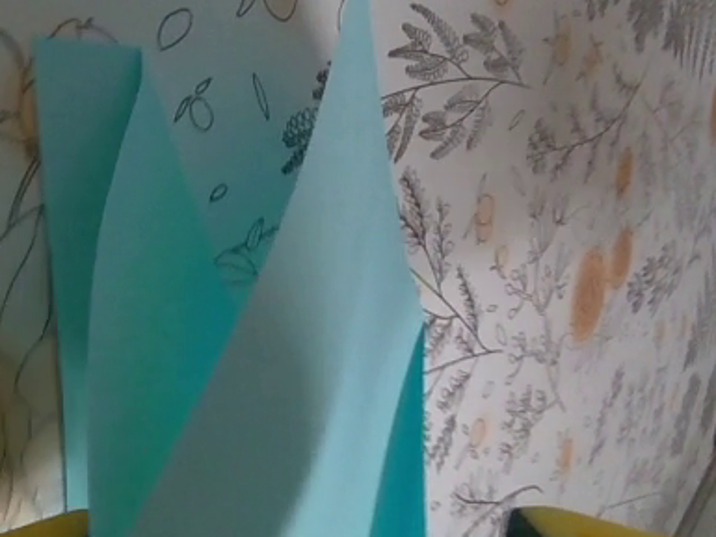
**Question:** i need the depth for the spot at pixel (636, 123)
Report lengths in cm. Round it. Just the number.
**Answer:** 32

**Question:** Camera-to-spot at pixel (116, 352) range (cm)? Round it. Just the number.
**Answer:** 10

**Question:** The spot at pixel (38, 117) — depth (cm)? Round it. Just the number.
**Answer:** 9

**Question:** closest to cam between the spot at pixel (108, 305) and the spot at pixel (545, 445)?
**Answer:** spot at pixel (108, 305)

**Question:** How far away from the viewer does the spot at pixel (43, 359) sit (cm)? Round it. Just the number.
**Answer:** 10

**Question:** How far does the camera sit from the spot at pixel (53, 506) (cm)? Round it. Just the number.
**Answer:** 10

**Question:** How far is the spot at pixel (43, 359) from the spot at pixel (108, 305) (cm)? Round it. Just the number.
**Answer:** 1

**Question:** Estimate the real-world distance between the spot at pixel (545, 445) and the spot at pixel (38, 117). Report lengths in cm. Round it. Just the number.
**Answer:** 24

